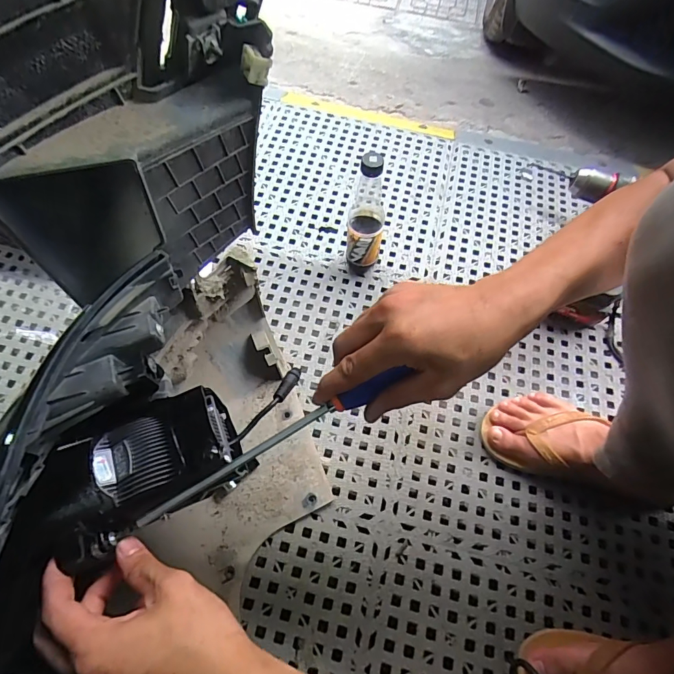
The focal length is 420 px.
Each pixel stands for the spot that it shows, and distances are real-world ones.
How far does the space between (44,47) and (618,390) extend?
29.78 inches

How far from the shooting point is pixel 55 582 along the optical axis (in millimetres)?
298

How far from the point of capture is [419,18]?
145.4 cm

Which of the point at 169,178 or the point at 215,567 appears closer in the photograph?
the point at 169,178

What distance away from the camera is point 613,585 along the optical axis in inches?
20.56

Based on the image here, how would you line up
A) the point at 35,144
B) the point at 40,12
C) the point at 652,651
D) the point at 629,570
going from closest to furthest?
the point at 40,12 → the point at 35,144 → the point at 652,651 → the point at 629,570

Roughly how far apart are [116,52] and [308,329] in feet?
1.523

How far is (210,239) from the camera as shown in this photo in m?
0.354

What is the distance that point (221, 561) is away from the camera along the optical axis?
51.3cm

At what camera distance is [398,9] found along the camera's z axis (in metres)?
1.505

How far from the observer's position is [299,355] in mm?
656

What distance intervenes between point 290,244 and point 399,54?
85.7 cm

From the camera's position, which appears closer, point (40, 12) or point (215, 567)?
point (40, 12)

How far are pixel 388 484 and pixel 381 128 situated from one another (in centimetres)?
72.7

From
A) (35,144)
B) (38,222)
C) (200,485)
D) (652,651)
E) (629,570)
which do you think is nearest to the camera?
(35,144)

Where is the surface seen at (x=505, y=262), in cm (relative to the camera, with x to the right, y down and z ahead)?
(30.0, -13.3, 75.6)

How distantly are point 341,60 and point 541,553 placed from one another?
1.226m

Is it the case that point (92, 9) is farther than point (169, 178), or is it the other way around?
point (169, 178)

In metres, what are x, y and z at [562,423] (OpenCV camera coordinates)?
(0.300, 0.115, 0.564)

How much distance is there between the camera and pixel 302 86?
3.404 feet

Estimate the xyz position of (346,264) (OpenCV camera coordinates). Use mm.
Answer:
(17, -127, 742)

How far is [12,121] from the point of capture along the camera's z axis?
0.240 meters

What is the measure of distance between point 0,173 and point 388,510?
51.8 cm
